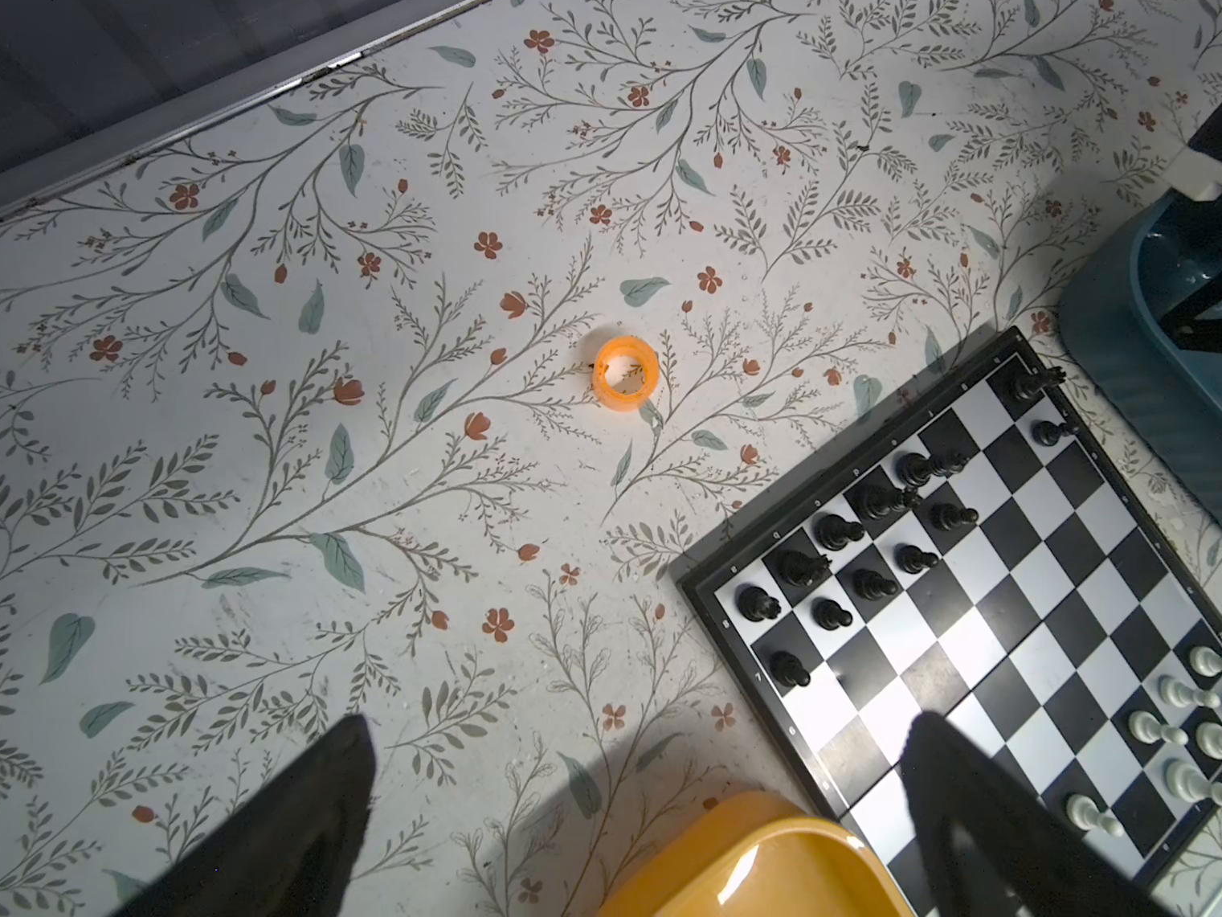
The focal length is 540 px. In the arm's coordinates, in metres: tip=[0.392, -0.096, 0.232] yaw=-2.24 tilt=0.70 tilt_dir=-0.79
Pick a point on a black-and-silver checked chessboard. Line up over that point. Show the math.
Black-and-silver checked chessboard: pixel (1031, 640)
Where the gripper would land: (592, 626)
Offset right in the picture: about 0.261 m
Offset up in the picture: about -0.009 m
Picture right, in the arm's axes = (cos(yaw), sin(yaw)) = (cos(-2.24), sin(-2.24)) = (-0.620, -0.784)
Picture up, in the arm's axes = (-sin(yaw), cos(yaw)) = (0.784, -0.620)
Move = offset right * picture right + offset up * picture up = 0.261 * (-0.620, -0.784) + (-0.009) * (0.784, -0.620) = (-0.169, -0.199) m
Goal = tip + move = (0.392, -0.096) + (-0.169, -0.199) = (0.223, -0.295) m
Length of the move = sqrt((-0.169)^2 + (-0.199)^2) = 0.261 m
Lined up before moving (within 0.02 m)? 0.261 >= 0.02, so no
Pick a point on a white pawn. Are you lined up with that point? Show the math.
White pawn: pixel (1095, 814)
Where the gripper would land: (592, 626)
Offset right in the picture: about 0.280 m
Offset up in the picture: about -0.095 m
Picture right, in the arm's axes = (cos(yaw), sin(yaw)) = (cos(-2.24), sin(-2.24)) = (-0.620, -0.784)
Picture up, in the arm's axes = (-sin(yaw), cos(yaw)) = (0.784, -0.620)
Move = offset right * picture right + offset up * picture up = 0.280 * (-0.620, -0.784) + (-0.095) * (0.784, -0.620) = (-0.248, -0.161) m
Goal = tip + move = (0.392, -0.096) + (-0.248, -0.161) = (0.144, -0.257) m
Length of the move = sqrt((-0.248)^2 + (-0.161)^2) = 0.296 m
Lined up (within 0.02 m)? 0.296 >= 0.02, so no
